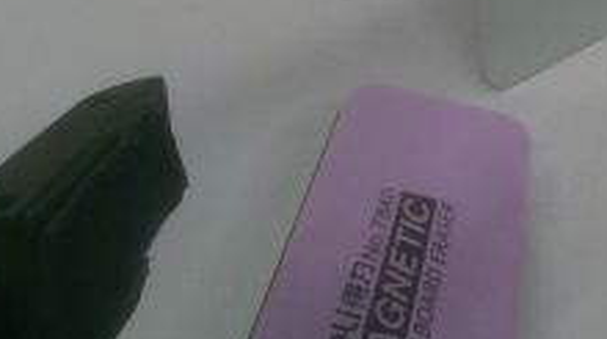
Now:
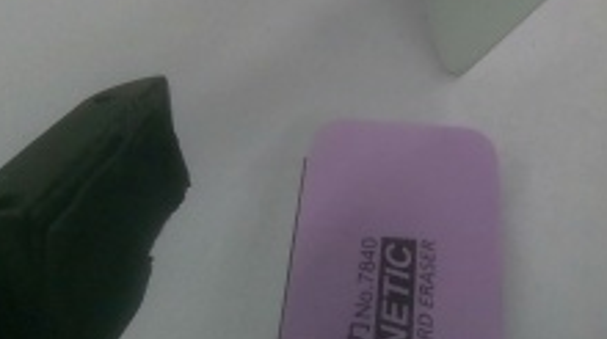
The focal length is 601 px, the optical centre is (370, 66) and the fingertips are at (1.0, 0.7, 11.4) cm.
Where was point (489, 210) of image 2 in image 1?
[516, 190]
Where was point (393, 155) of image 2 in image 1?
[426, 123]
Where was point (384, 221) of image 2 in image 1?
[407, 180]
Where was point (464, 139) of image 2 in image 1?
[499, 122]
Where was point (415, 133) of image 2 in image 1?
[451, 109]
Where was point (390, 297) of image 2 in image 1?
[401, 246]
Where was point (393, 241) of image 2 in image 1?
[413, 196]
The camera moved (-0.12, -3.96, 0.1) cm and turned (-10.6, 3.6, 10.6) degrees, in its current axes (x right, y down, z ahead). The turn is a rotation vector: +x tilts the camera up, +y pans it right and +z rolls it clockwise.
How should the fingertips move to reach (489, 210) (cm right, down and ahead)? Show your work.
Same point in image 1: (516, 190)
Lens distortion: small
Without the rotation = (516, 190) rotated by (10.6, -3.6, -10.6) degrees = (484, 52)
Disparity in y = 52 − 210 = -158 px
Pixels from centre = 52 − 66 = -14 px
Depth = (focal length × move down − pixels from centre × move ahead) / disparity = (601 × (-3.96) − (-14) × 0.1) / (-158) = (-2379.96 − (-1.4)) / (-158) = -2378.56 / (-158) = 15.1 cm
Right of the camera = (x − centre x) × depth / focal length = (489 − 370) × 15.1 / 601 = 3.0 cm
Down from the camera = (y − centre y) × depth / focal length = (210 − 66) × 15.1 / 601 = 3.6 cm
Offset = (right, down, depth) − fingertips = (3.0, 3.6, 15.1) − (1.0, 0.7, 11.4) = (2.0, 2.9, 3.7) cm
If I closed now, would that point be between the fingertips? no
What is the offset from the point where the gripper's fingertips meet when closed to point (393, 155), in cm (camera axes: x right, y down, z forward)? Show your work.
Same point in image 1: (426, 123)
Lens distortion: small
Without the rotation = (426, 123) rotated by (10.6, -3.6, -10.6) degrees = (387, 4)
Disparity in y = 4 − 155 = -151 px
Pixels from centre = 4 − 66 = -62 px
Depth = (focal length × move down − pixels from centre × move ahead) / disparity = (601 × (-3.96) − (-62) × 0.1) / (-151) = (-2379.96 − (-6.2)) / (-151) = -2373.76 / (-151) = 15.7 cm
Right of the camera = (x − centre x) × depth / focal length = (393 − 370) × 15.7 / 601 = 0.6 cm
Down from the camera = (y − centre y) × depth / focal length = (155 − 66) × 15.7 / 601 = 2.3 cm
Offset = (right, down, depth) − fingertips = (0.6, 2.3, 15.7) − (1.0, 0.7, 11.4) = (-0.4, 1.6, 4.3) cm
If I closed now, would that point be between the fingertips? no
